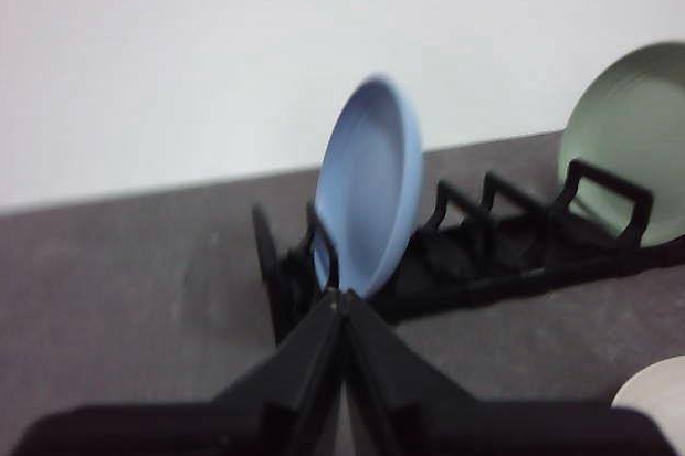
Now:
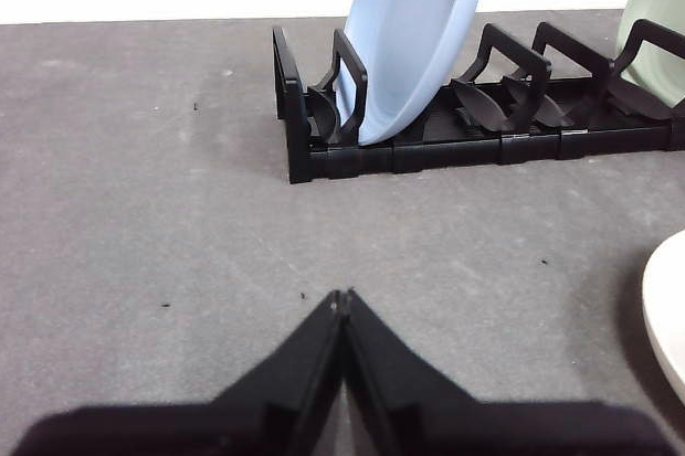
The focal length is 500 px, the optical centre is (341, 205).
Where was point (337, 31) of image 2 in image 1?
[309, 207]
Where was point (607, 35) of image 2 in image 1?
[553, 159]
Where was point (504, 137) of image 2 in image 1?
[469, 284]
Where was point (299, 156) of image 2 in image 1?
[283, 323]
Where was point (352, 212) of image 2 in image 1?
hidden
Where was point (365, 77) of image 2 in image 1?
[335, 251]
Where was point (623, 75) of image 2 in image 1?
[570, 207]
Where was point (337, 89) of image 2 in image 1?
[314, 255]
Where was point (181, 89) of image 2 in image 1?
[172, 262]
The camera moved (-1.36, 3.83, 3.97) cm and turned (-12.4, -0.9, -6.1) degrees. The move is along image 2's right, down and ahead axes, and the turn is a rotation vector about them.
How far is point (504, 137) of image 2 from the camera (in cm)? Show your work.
Match in image 1: (469, 284)
Lens distortion: small
Without the rotation = (469, 284) rotated by (12.4, 0.9, 6.1) degrees = (472, 189)
Parallax in y = 189 - 137 = 52 px
Pixels from centre = 189 - 205 = -16 px
Depth = (focal length * move down - pixels from centre * move ahead) / parallax = (500 * 3.83 - (-16) * 3.97) / 52 = (1915 - (-63.52)) / 52 = 1978.52 / 52 = 38.0 cm
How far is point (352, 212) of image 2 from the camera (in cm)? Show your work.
Match in image 1: hidden, so can't triangulate
Depth: about 33.8 cm
